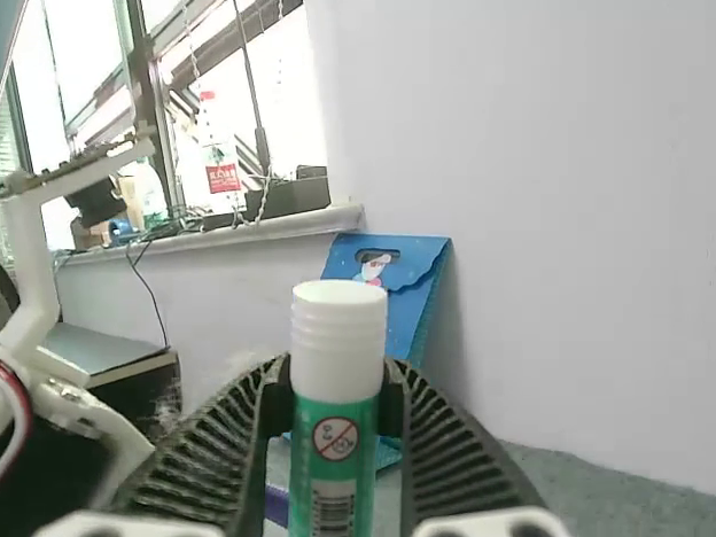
Operator: So how far away from us is the surface at [257, 308] in this picture?
Robot: 90.2cm.
Operator: which one closer to camera, the surface at [481, 483] or the surface at [277, 20]?
Robot: The surface at [481, 483].
Operator: depth from camera for the surface at [586, 68]
Robot: 43.5cm.
Operator: What's the range from the camera to the surface at [257, 425]?
Robot: 10.1cm.
Operator: whats closer to the camera the surface at [336, 74] or the surface at [113, 508]
Robot: The surface at [113, 508].
Operator: Say how far the surface at [257, 308] is from the surface at [336, 74].
Robot: 42.4cm.
